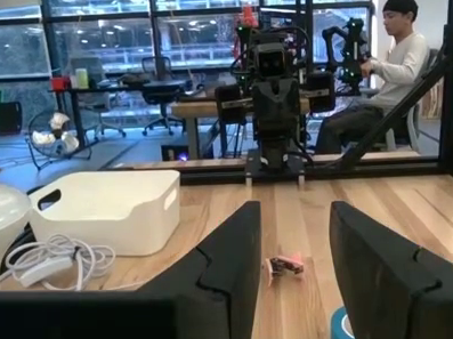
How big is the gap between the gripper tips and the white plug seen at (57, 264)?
Roughly 17.2 in.
